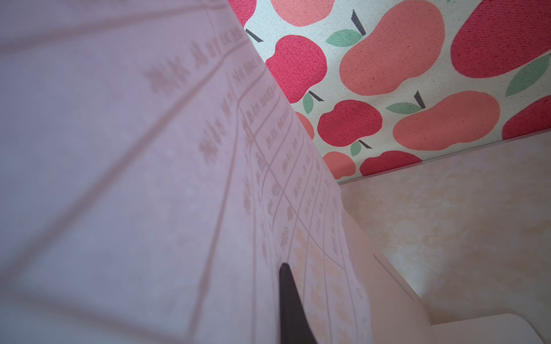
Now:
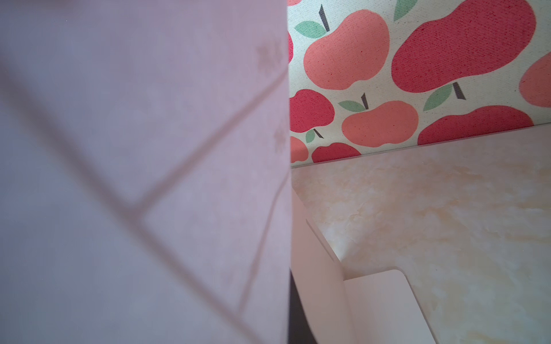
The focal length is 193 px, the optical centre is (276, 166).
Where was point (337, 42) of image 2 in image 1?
[376, 44]
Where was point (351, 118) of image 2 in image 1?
[404, 121]
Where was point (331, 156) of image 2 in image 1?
[383, 166]
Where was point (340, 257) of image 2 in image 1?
[418, 292]
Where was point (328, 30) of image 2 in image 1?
[364, 34]
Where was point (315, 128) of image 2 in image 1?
[361, 139]
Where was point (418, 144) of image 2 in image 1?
[504, 138]
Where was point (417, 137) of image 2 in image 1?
[501, 129]
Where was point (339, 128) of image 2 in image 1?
[389, 135]
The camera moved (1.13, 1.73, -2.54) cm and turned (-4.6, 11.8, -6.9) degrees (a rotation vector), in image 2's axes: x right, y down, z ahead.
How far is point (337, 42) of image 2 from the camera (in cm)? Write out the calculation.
Match in image 1: (376, 44)
Lens distortion: small, but non-square pixels can throw off triangulation
Depth: about 41.2 cm
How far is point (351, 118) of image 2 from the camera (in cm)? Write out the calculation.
Match in image 1: (404, 121)
Lens distortion: small
Without the rotation = (404, 121) rotated by (4.6, -11.8, 6.9) degrees = (359, 122)
Parallax in x = 359 - 351 = 8 px, too small to triangulate
Depth: about 53.7 cm
